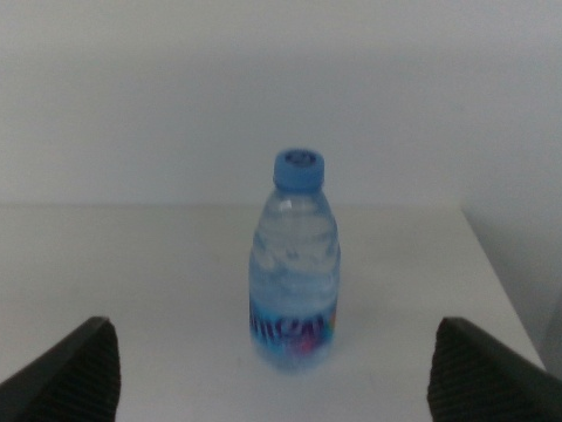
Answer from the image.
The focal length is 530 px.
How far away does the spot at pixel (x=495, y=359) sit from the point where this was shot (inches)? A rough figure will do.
4 in
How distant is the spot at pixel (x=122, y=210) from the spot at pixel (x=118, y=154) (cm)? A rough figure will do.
7 cm
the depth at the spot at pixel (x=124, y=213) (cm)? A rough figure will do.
60 cm
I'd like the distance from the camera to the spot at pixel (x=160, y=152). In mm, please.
571 mm
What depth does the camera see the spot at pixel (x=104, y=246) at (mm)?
543 mm
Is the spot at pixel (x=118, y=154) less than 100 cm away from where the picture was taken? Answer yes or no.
yes
